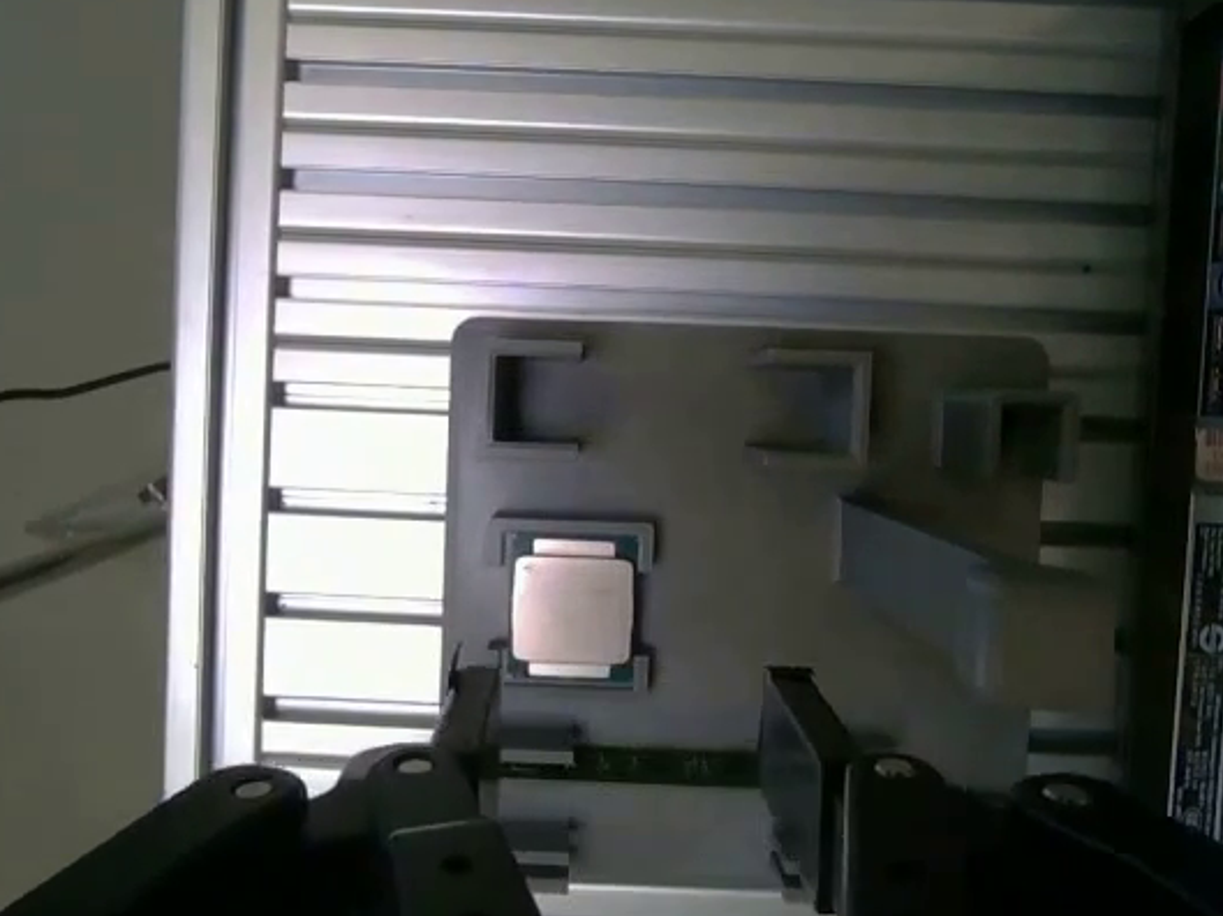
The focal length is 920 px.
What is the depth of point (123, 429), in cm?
117.1
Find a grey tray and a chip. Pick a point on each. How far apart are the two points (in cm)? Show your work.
Grey tray: pixel (708, 549), depth: about 33.3 cm
Chip: pixel (574, 609), depth: about 31.9 cm
Gap in the image plane: about 5.3 cm
Depth gap = 33.3 - 31.9 = 1.4 cm
Straight-line distance = sqrt(gap in the image plane^2 + depth gap^2) = sqrt(5.3^2 + 1.4^2) = 5.5 cm
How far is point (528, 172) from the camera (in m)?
0.335
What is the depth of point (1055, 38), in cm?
33.0
